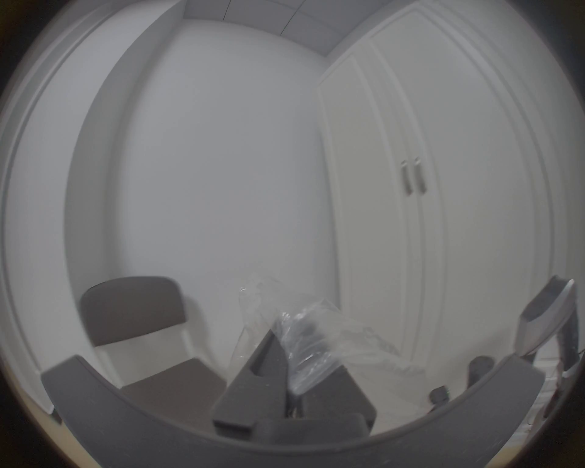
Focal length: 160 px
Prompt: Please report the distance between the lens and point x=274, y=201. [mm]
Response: 847 millimetres

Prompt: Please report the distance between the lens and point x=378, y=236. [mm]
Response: 541 millimetres

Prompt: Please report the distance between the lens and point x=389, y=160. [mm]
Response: 465 millimetres

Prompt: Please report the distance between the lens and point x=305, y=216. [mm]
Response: 939 millimetres

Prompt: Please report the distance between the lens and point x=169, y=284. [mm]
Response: 493 millimetres

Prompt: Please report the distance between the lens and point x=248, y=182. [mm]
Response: 778 millimetres

